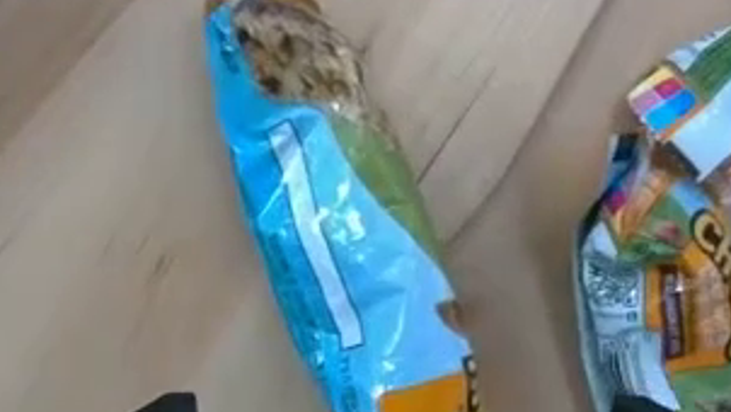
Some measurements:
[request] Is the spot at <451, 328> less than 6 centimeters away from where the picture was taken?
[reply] Nope
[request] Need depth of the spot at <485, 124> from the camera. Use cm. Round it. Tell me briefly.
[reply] The distance between the lens and the spot at <485, 124> is 17 centimeters.
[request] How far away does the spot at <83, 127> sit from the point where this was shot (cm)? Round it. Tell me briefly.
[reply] The camera is separated from the spot at <83, 127> by 16 centimeters.
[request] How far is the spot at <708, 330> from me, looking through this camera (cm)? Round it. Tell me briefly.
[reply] The z-distance from the camera to the spot at <708, 330> is 16 centimeters.
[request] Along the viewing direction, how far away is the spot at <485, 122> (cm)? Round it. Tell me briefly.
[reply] The spot at <485, 122> appears at a camera distance of 17 centimeters.
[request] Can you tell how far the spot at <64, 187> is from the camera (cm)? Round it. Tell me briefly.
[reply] The depth of the spot at <64, 187> is 16 centimeters.
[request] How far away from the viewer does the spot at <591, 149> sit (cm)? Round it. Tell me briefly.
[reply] The range from the camera to the spot at <591, 149> is 18 centimeters.
